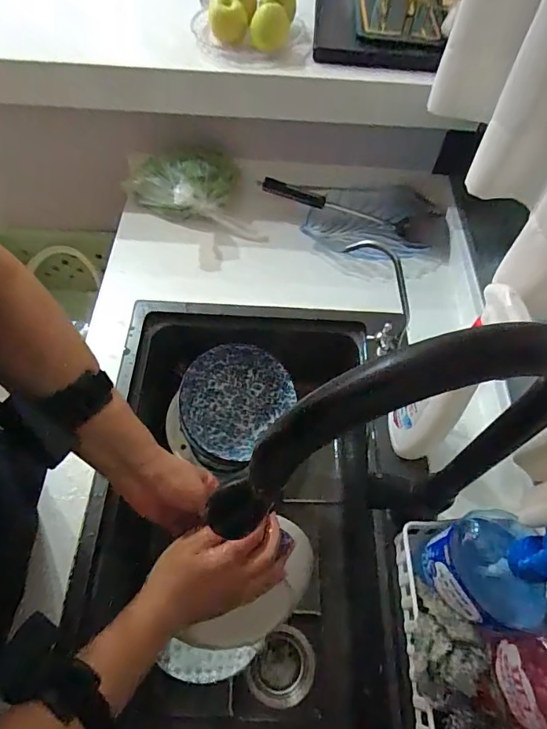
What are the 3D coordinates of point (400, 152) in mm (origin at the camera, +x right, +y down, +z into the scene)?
(235, -389, 826)

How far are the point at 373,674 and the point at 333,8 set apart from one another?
1169 mm

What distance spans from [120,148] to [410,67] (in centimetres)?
53.4

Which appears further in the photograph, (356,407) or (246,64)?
(246,64)

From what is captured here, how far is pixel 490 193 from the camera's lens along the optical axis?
56.7 centimetres

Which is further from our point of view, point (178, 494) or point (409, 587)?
point (409, 587)

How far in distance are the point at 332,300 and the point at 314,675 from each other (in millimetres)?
593

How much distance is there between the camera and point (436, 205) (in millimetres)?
863

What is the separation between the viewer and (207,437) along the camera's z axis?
0.640m

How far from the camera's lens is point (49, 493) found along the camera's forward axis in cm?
57.5

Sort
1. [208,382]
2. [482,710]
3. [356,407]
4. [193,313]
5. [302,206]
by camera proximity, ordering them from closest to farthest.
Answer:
[356,407]
[482,710]
[208,382]
[193,313]
[302,206]

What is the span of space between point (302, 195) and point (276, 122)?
128 millimetres

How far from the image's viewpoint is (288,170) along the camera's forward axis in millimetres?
905

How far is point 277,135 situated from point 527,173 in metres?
0.451

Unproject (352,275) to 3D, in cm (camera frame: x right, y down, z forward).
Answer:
(14.5, -16.1, 81.0)

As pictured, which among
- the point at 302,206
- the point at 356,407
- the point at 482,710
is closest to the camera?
the point at 356,407

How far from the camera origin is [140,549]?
21.78 inches

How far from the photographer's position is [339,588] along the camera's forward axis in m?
0.690

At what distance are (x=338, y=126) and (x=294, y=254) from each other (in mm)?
228

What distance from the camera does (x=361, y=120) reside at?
2.553 feet

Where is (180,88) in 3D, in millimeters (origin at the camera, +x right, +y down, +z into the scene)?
(-150, -446, 739)

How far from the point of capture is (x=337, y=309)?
2.533 feet

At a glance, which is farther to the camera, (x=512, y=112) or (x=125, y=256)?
(x=125, y=256)
